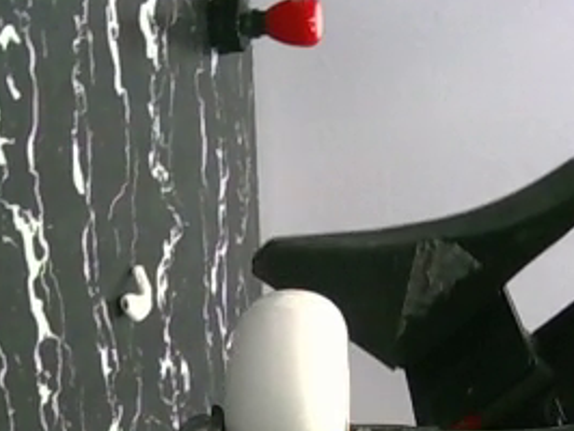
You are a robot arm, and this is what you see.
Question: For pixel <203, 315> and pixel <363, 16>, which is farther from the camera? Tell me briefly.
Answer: Of pixel <203, 315> and pixel <363, 16>, the more distant from the viewpoint is pixel <363, 16>.

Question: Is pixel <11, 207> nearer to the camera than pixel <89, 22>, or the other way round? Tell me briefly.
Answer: Of the two, pixel <89, 22> and pixel <11, 207>, the one nearest the camera is pixel <11, 207>.

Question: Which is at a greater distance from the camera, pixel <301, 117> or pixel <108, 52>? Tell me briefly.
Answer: Of pixel <301, 117> and pixel <108, 52>, the one sitting further away is pixel <301, 117>.

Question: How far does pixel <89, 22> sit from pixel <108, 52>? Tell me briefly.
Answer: The distance separating pixel <108, 52> and pixel <89, 22> is roughly 2.5 cm.

